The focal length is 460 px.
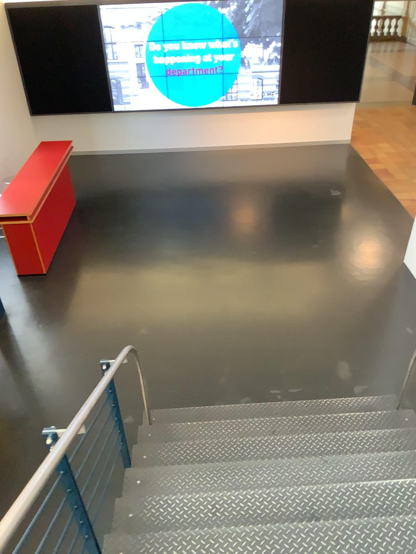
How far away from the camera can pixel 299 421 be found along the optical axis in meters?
3.54

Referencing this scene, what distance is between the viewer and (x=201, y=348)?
15.5ft

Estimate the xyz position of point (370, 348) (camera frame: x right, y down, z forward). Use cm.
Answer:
(164, 78, 464)

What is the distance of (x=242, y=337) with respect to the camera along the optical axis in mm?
4848

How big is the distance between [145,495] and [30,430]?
173cm

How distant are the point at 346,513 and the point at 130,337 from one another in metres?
2.98

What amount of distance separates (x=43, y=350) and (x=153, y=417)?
5.25 feet

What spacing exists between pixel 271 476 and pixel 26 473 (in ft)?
6.38

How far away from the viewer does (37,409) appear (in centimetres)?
413

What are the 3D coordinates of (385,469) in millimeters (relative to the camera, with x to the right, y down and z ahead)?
(1077, 1199, 2791)

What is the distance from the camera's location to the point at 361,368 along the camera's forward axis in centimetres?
442

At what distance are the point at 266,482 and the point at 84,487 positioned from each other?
1.04 m

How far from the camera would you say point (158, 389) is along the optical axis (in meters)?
4.27

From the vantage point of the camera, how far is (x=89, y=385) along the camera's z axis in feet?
14.1

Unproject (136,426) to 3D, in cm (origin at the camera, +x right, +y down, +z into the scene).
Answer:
(-55, 122, 363)

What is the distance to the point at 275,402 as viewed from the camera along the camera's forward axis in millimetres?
3979

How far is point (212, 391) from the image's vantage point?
423 cm
